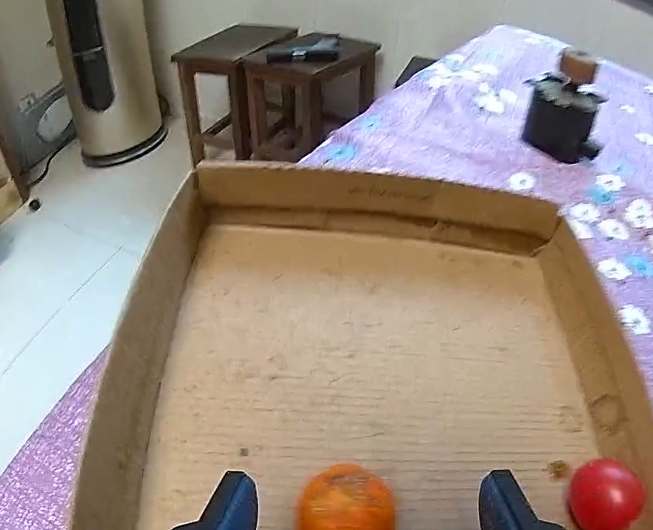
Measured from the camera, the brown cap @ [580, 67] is 32.0 centimeters away.
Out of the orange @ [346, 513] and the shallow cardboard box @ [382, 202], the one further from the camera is the shallow cardboard box.
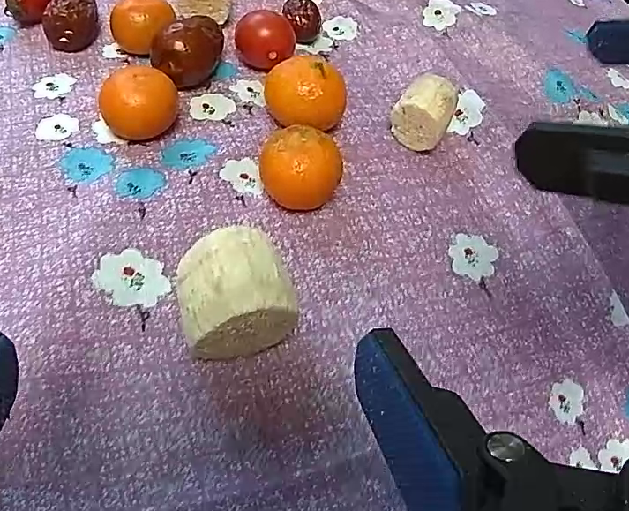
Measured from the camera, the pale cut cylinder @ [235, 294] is 15.1 centimeters away.
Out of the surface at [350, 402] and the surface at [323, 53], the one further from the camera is the surface at [323, 53].
